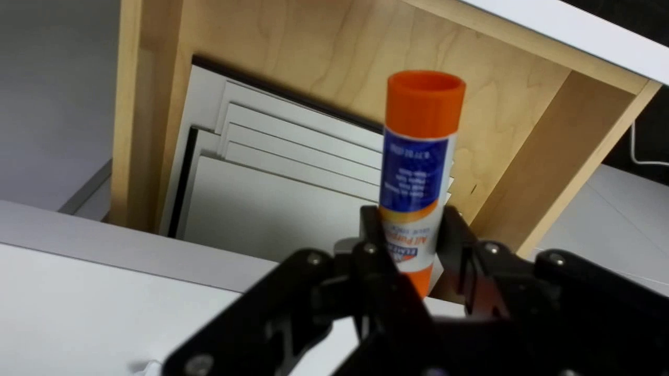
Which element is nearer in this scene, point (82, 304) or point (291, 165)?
point (82, 304)

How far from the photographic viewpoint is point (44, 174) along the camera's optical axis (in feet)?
1.066

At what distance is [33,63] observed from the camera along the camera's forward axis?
47.8 centimetres

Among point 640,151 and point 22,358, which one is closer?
point 22,358

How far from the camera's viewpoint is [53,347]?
0.928 ft

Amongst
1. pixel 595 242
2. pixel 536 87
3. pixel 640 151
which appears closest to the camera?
pixel 536 87

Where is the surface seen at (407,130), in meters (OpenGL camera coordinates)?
(0.024, 0.021, -0.133)

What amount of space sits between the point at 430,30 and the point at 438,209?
23.2cm

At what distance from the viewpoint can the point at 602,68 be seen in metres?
0.270

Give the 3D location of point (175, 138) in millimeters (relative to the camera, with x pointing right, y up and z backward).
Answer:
(-154, 49, -363)

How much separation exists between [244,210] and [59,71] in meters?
0.326

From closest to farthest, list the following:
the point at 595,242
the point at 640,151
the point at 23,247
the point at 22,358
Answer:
the point at 23,247 → the point at 22,358 → the point at 595,242 → the point at 640,151

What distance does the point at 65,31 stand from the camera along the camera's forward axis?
603mm

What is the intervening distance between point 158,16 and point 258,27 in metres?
0.080

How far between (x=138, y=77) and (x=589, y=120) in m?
0.347

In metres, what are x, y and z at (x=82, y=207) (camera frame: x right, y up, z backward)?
(-0.209, -0.015, -0.314)

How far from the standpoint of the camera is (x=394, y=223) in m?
0.155

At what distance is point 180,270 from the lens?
0.264 metres

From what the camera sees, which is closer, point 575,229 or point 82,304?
point 82,304

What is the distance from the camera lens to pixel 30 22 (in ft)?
1.919

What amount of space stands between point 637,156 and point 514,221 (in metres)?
1.130

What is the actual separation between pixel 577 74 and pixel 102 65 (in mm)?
587

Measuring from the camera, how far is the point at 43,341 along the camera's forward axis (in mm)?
279
